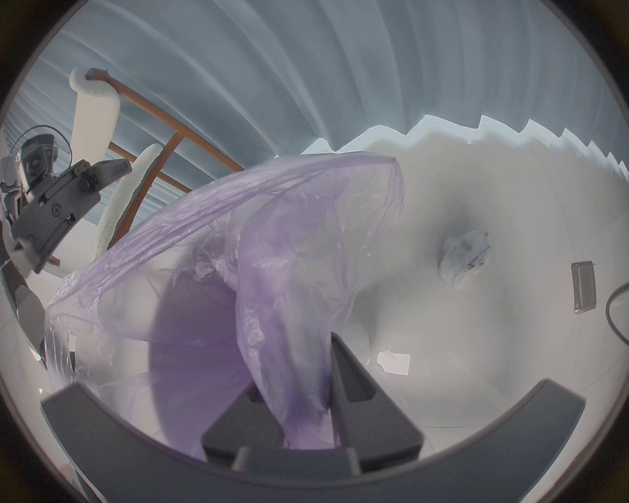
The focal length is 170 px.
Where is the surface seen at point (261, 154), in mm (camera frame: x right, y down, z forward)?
(-215, -405, 628)

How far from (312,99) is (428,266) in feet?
1.613

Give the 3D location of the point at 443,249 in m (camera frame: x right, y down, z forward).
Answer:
(0.273, -0.007, 0.303)

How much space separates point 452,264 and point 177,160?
1012 mm

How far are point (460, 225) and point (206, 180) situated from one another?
39.56 inches

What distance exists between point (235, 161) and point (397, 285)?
27.26 inches

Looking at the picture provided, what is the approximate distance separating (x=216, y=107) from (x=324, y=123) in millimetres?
384

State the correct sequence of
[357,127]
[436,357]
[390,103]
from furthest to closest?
[357,127]
[390,103]
[436,357]

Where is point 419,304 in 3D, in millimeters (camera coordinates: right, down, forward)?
(215, 105, 304)

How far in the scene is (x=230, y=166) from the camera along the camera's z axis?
497mm

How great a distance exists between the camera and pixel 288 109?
1.472 ft

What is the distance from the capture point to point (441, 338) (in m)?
0.260

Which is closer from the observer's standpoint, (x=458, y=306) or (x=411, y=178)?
(x=458, y=306)

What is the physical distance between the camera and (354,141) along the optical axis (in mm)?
506

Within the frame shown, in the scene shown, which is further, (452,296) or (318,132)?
(318,132)

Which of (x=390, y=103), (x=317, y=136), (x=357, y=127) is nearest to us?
(x=390, y=103)

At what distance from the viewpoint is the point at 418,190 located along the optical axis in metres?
0.376

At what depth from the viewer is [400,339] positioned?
0.297 meters

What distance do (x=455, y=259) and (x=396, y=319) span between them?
0.545ft

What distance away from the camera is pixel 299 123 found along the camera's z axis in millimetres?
501

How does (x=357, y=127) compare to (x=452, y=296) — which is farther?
(x=357, y=127)

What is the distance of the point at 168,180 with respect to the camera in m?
0.541

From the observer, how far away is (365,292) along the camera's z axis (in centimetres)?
36.7
